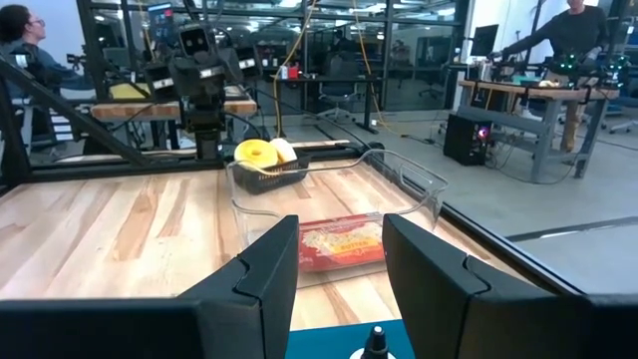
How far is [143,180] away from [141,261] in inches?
12.08

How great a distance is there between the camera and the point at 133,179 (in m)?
0.673

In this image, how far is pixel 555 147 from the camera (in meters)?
3.041

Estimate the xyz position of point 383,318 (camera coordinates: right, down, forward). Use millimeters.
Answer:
(65, 141, 324)

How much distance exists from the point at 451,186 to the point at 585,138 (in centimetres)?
144.8

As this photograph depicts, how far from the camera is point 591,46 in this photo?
9.019ft

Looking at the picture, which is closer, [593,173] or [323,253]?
[323,253]

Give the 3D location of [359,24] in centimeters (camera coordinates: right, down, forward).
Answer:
(56.9, -210.4, 445.7)

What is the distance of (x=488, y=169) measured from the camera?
3.290m

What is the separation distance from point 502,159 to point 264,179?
3.410 metres

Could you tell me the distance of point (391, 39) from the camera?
4.731 m

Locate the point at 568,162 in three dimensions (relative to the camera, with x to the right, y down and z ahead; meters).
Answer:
(2.496, -0.153, 3.201)

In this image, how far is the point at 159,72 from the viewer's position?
1.691 ft

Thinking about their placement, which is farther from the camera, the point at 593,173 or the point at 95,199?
the point at 593,173

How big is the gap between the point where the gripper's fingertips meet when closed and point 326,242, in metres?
0.307

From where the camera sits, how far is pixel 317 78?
167.20 inches

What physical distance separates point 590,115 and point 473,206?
1.645 meters

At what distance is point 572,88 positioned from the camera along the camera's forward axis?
2774 millimetres

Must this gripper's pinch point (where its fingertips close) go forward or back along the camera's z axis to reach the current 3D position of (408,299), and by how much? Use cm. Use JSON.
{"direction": "back", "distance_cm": 2.4}

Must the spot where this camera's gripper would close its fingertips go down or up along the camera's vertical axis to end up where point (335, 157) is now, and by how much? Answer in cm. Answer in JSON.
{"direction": "up", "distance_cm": 6.9}

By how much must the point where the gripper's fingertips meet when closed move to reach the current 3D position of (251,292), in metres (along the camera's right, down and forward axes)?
(-0.023, 0.003, -0.048)

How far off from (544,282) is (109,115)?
177.8 cm

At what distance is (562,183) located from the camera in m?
2.924

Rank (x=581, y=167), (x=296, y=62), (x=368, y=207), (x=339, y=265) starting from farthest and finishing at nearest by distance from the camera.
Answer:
(x=296, y=62) > (x=581, y=167) > (x=368, y=207) > (x=339, y=265)

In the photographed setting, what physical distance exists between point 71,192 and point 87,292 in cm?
34.1

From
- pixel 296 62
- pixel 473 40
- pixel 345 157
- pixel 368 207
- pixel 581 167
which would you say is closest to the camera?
pixel 368 207
